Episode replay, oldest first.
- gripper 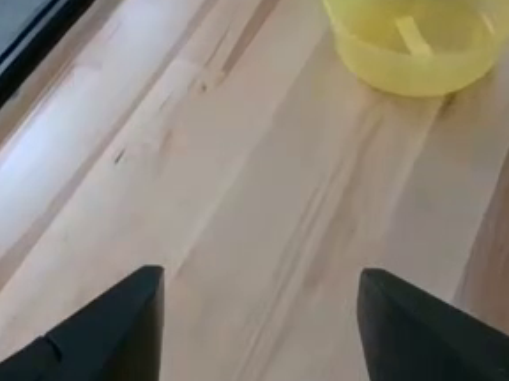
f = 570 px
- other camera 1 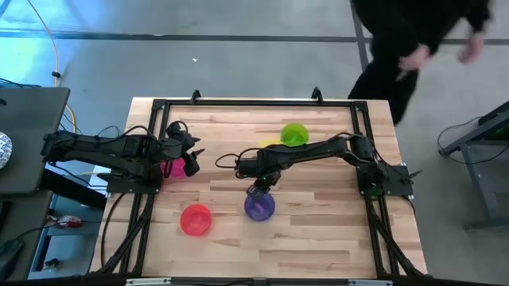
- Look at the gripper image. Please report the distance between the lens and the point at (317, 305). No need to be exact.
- 299mm or so.
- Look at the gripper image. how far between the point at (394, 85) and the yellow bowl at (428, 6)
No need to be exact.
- Around 81mm.
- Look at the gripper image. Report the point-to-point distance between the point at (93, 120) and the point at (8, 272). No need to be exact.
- Approximately 115mm.
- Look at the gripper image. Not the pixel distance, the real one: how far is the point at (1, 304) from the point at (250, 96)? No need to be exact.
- They're about 200mm apart.
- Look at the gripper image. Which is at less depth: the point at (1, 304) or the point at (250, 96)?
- the point at (1, 304)
